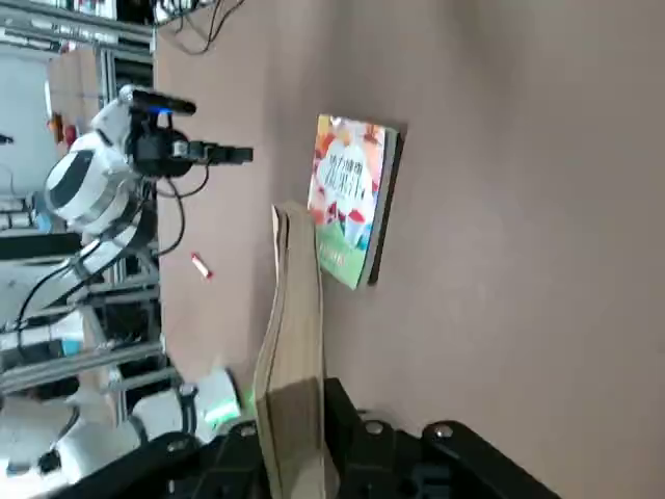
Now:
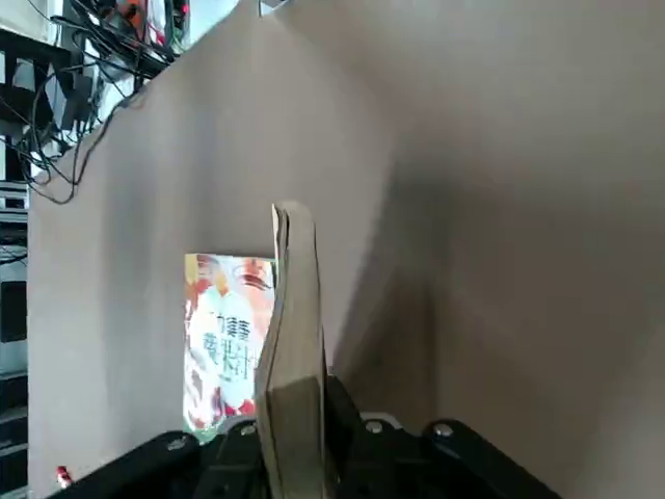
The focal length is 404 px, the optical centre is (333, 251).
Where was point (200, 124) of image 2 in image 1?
[337, 17]
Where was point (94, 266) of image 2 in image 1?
[228, 112]
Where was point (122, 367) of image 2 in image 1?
[252, 188]
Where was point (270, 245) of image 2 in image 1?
[382, 117]
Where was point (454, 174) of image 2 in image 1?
[501, 92]
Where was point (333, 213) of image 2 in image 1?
[427, 103]
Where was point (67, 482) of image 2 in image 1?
[202, 262]
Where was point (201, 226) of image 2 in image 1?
[330, 95]
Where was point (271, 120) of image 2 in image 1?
[395, 30]
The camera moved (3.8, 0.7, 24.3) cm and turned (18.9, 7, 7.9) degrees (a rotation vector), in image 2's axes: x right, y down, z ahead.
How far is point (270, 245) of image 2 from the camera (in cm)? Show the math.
Match in image 1: (382, 117)
Lens distortion: small
With the camera's turn undone = (382, 117) rotated by (-18.9, -7, -7.9) degrees = (322, 253)
Shift in x = 322 - 270 = 52 px
Pixels from centre = 322 - 333 = -11 px
Depth = (focal length * move right - pixels from centre * move ahead) / shift = (404 * 3.8 - (-11) * 24.3) / 52 = (1535.2 - (-267.3)) / 52 = 1802.5 / 52 = 34.7 cm
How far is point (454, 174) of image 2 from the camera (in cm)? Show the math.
Match in image 1: (501, 92)
Lens distortion: small
With the camera's turn undone = (501, 92) rotated by (-18.9, -7, -7.9) degrees = (424, 220)
Shift in y = 220 - 174 = 46 px
Pixels from centre = 220 - 251 = -31 px
Depth = (focal length * move down - pixels from centre * move ahead) / shift = (404 * 0.7 - (-31) * 24.3) / 46 = (282.8 - (-753.3)) / 46 = 1036.1 / 46 = 22.5 cm
